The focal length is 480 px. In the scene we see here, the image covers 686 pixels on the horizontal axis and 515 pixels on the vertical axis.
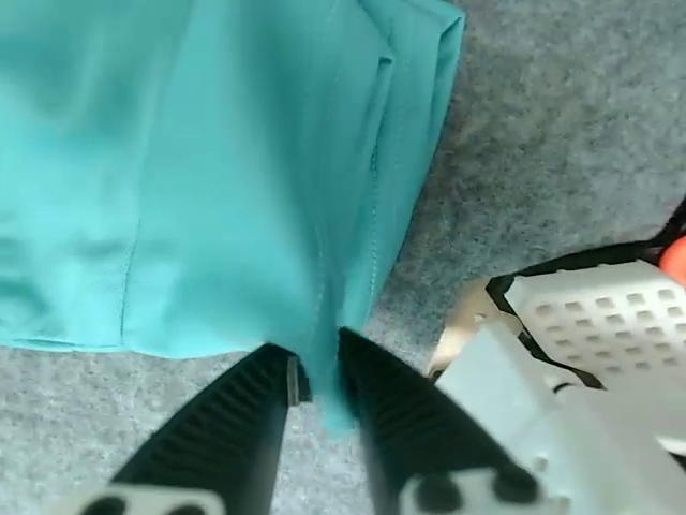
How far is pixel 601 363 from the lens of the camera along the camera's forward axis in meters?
0.180

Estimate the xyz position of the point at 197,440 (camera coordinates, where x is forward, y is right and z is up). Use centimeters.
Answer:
(8.9, -2.6, -3.3)

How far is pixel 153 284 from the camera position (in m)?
0.163

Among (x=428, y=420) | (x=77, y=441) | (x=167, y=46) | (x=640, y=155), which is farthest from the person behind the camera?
(x=77, y=441)

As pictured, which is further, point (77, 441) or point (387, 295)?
point (77, 441)

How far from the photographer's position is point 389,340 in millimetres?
192

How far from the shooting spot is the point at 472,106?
6.20 inches

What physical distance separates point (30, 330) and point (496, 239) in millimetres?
169

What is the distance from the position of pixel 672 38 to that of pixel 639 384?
0.391 feet

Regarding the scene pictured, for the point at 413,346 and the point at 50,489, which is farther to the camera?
the point at 50,489

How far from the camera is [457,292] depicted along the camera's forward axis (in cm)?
18.5

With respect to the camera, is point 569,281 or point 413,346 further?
point 413,346

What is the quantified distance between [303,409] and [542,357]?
97 mm

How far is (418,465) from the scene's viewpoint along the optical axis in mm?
84

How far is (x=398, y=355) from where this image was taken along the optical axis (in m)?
0.195

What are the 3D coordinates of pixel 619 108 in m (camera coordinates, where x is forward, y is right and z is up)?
(0.160, 0.091, 0.049)

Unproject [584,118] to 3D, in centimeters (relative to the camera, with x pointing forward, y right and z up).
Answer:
(16.1, 8.0, 4.6)

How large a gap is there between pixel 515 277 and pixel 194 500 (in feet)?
0.467

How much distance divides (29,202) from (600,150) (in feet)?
0.633

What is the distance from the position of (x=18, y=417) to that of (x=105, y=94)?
0.143 metres

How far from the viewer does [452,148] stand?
0.535ft

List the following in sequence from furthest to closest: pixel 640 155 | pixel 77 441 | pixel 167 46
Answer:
1. pixel 77 441
2. pixel 640 155
3. pixel 167 46

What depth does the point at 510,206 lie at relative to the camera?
17.2 cm
